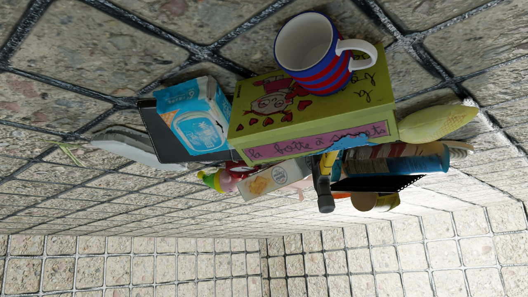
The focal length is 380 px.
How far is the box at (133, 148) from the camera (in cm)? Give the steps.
Edges: (92, 134), (187, 168)
True size ≈ 21.1 cm
Apparent size = sqrt((187 - 92)^2 + (168 - 134)^2) = 101 px
Distance = focal length * true size / apparent size = 380 * 21.1 / 101 = 79.4 cm
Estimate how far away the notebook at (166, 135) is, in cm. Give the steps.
Edges: (139, 100), (236, 160)
True size ≈ 20.2 cm
Apparent size = sqrt((236 - 139)^2 + (160 - 100)^2) = 114 px
Distance = focal length * true size / apparent size = 380 * 20.2 / 114 = 67.3 cm
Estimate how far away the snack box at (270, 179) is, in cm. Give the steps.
Edges: (239, 191), (310, 162)
True size ≈ 19.1 cm
Apparent size = sqrt((310 - 239)^2 + (191 - 162)^2) = 77 px
Distance = focal length * true size / apparent size = 380 * 19.1 / 77 = 94.3 cm
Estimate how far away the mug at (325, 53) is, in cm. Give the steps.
Edges: (291, 19), (369, 67)
True size ≈ 10.8 cm
Apparent size = sqrt((369 - 291)^2 + (67 - 19)^2) = 92 px
Distance = focal length * true size / apparent size = 380 * 10.8 / 92 = 44.6 cm
